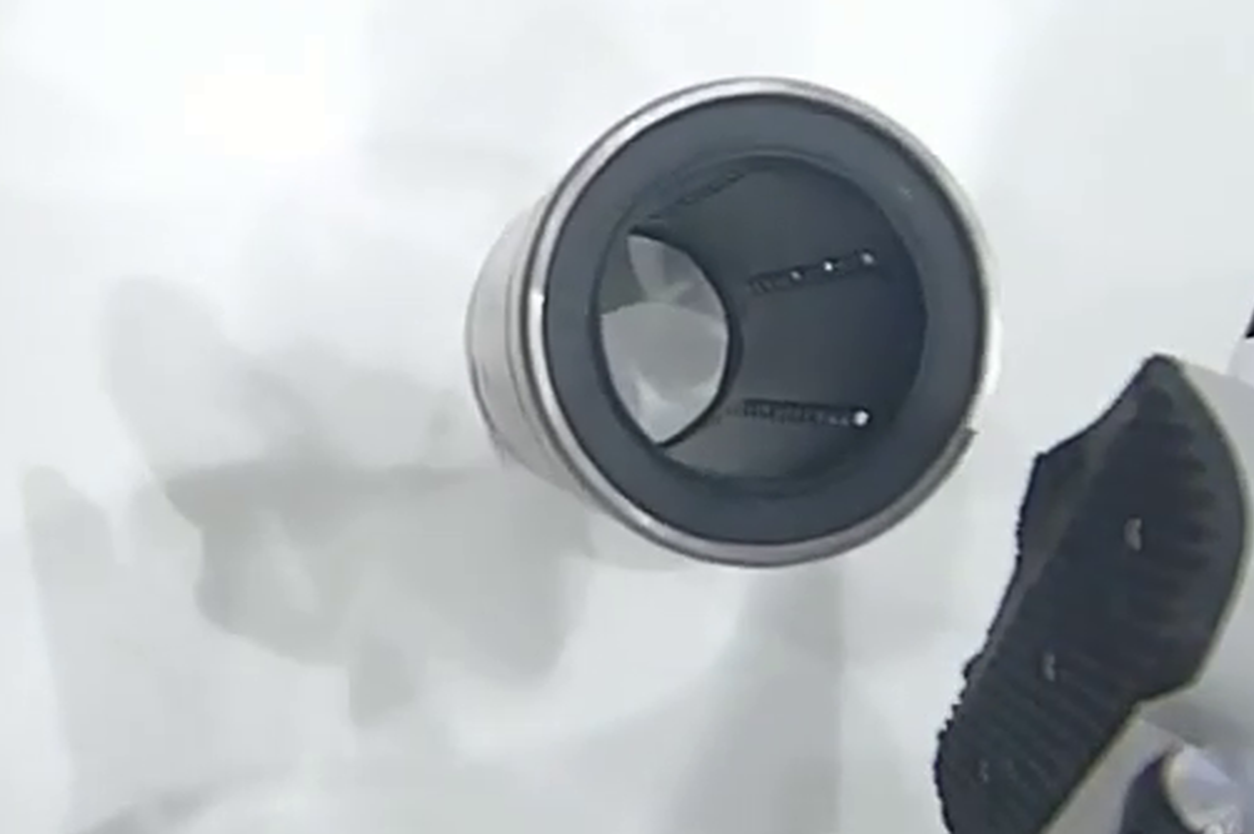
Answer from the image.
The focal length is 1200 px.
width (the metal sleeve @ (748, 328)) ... 5.1 cm
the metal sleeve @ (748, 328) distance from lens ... 17.9 cm
